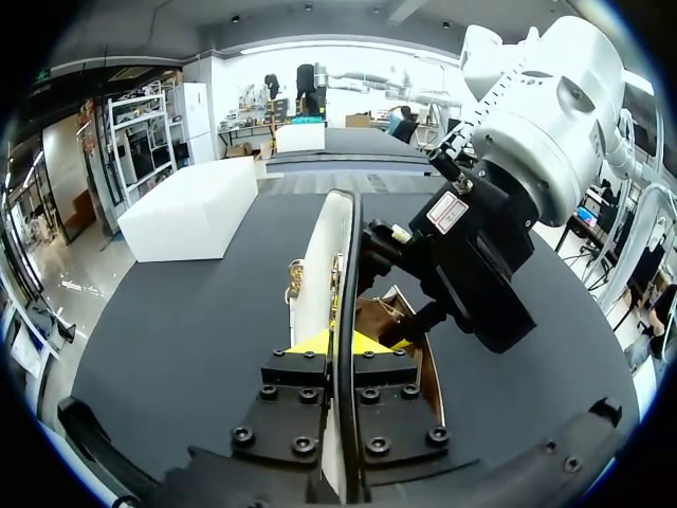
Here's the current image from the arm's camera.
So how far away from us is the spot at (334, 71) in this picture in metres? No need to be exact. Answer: around 1.15 m
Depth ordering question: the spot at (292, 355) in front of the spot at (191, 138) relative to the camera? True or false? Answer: true
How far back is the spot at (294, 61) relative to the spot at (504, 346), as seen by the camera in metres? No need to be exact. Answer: around 3.46 m
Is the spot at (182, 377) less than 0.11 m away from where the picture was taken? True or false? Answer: false
